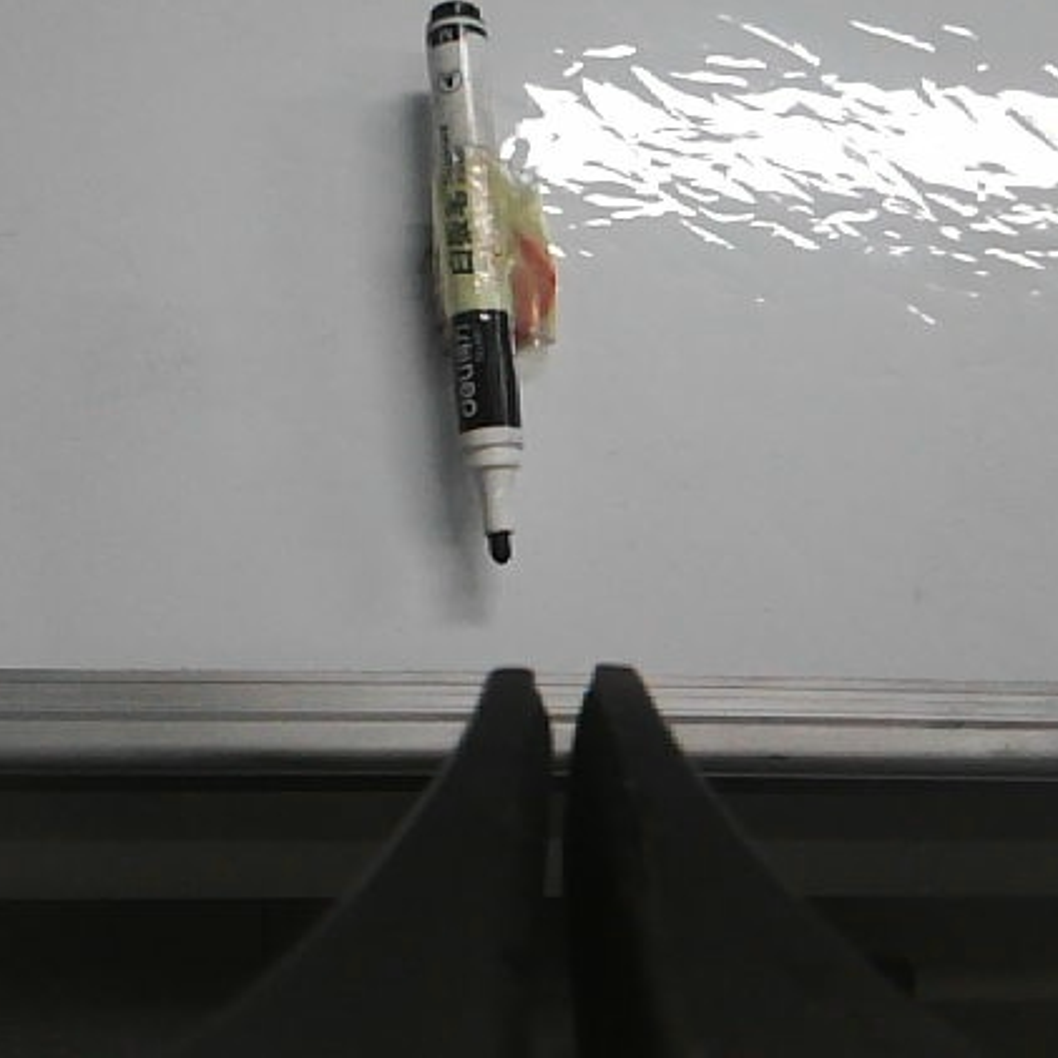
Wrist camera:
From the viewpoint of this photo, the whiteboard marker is twenty-eight centimetres away.
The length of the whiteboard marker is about thirteen centimetres.
